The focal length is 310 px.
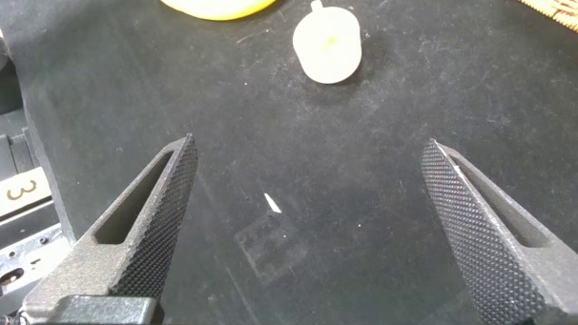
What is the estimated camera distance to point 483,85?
24.4cm

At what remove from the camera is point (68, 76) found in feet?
1.32

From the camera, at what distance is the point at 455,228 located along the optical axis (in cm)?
10.8

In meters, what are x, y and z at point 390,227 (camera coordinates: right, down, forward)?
(0.076, 0.049, 0.233)

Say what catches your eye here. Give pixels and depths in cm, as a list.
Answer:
- cup (328, 49): 25.9 cm

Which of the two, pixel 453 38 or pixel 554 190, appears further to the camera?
pixel 453 38

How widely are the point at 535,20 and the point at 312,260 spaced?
0.859 feet

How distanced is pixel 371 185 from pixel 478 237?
0.15m

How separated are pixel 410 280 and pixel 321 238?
0.228 ft

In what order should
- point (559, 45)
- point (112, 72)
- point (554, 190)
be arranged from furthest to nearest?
point (112, 72) → point (559, 45) → point (554, 190)

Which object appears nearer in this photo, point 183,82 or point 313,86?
point 313,86

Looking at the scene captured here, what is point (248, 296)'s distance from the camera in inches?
9.77

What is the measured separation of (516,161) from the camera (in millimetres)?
222

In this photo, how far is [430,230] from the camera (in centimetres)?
22.4

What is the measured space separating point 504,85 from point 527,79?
16 millimetres

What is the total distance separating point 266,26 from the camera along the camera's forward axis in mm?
329

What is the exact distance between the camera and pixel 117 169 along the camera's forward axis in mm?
331

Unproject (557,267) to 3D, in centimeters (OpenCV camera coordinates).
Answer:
(6.6, 2.6, 7.6)
